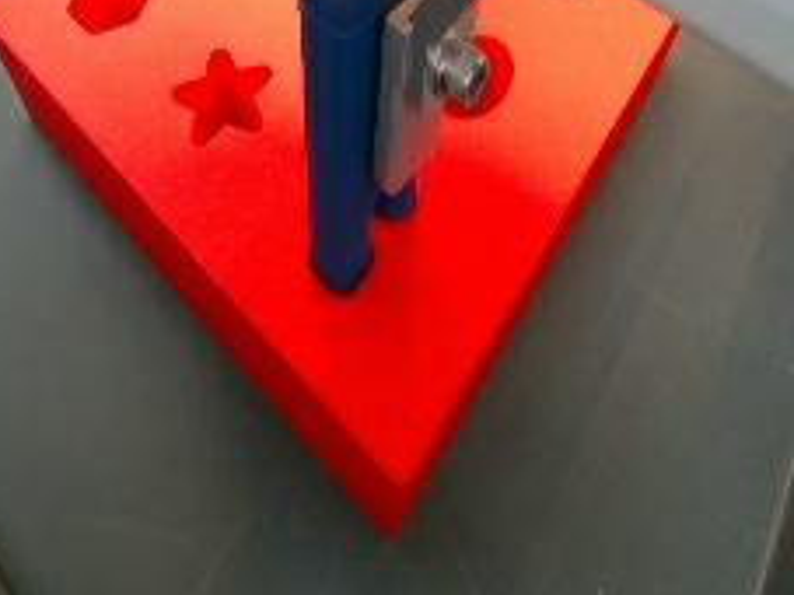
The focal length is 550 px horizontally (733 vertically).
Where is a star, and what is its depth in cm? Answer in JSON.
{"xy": [225, 99], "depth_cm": 21.2}
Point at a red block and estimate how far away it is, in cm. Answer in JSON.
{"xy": [253, 281], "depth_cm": 17.0}
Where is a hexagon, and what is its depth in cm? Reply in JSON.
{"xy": [117, 1], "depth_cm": 24.5}
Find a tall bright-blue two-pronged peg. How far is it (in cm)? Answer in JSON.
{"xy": [341, 120], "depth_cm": 12.2}
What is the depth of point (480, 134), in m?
0.19
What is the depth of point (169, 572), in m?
0.18
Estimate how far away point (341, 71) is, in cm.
11.5
